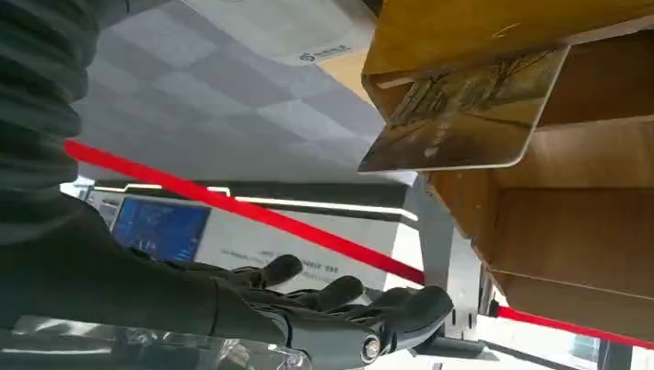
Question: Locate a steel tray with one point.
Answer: No steel tray in view.

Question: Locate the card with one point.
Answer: (465, 113)

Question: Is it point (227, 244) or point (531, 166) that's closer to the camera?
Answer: point (531, 166)

